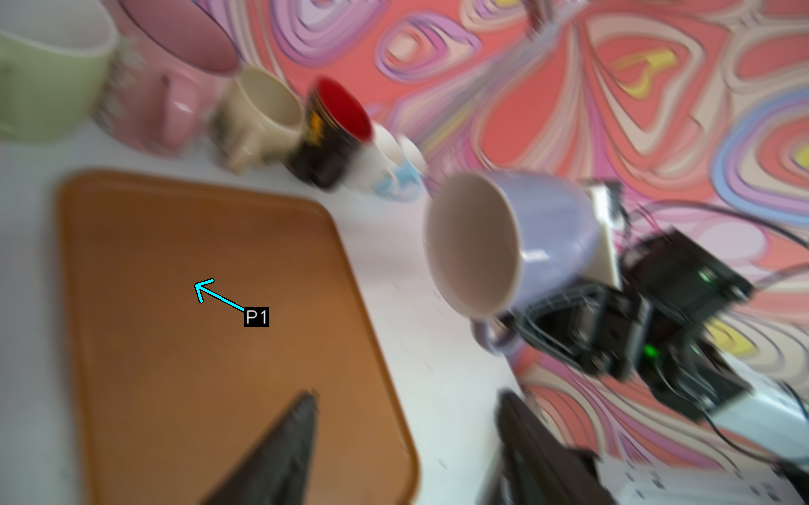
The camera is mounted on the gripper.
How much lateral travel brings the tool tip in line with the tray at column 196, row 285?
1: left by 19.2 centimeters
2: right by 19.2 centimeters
1
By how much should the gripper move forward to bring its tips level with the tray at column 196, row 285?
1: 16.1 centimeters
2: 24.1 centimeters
1
